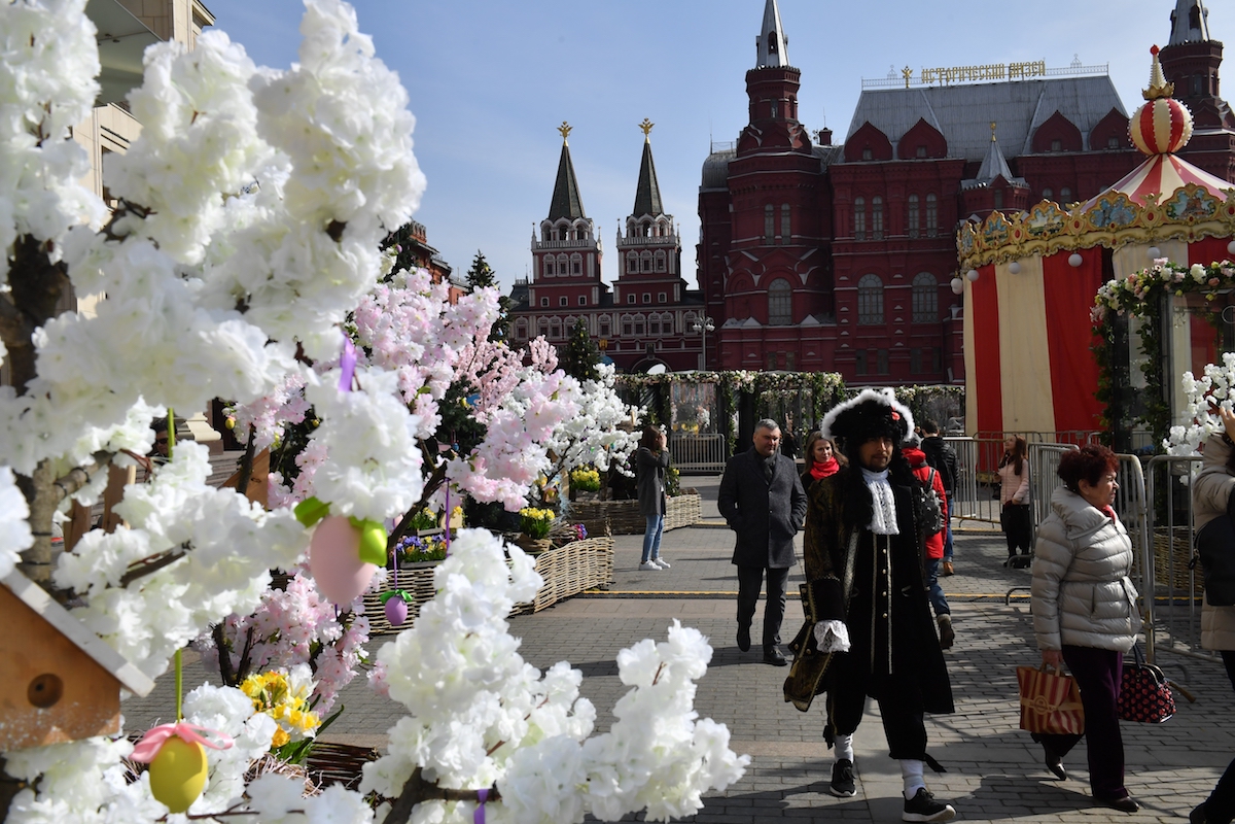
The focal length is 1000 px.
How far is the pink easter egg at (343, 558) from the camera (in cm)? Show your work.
Endpoints: (319, 522), (356, 597)
Real size ≈ 12.1 cm
Apparent size = √((356 - 319)² + (597 - 522)²) = 84 px
Depth = focal length × real size / apparent size = 1000 × 12.1 / 84 = 144.0 cm
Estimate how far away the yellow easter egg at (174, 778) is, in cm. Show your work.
Endpoints: (176, 735), (176, 813)
Real size ≈ 13.3 cm
Apparent size = 813 - 735 = 78 px
Depth = focal length × real size / apparent size = 1000 × 13.3 / 78 = 170.5 cm
